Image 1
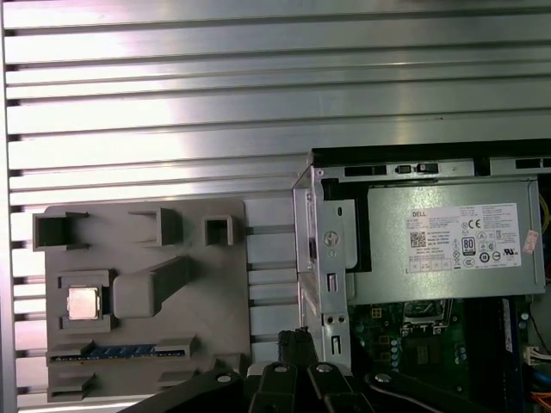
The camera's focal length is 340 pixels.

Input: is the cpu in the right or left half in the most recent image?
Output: left
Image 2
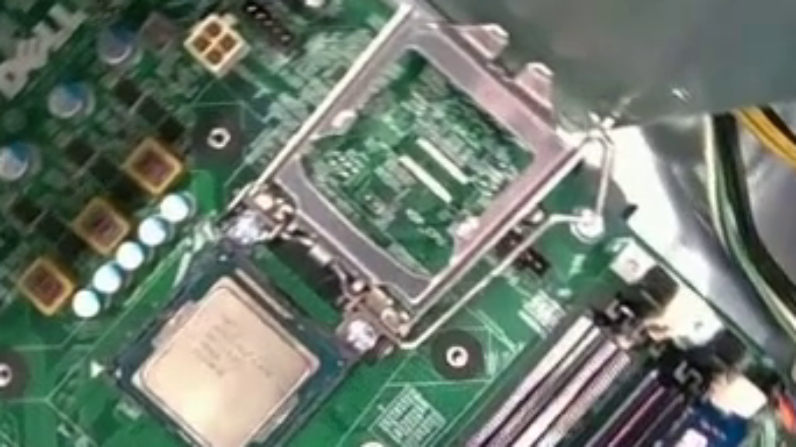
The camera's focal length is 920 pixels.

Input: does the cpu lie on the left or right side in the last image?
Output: left
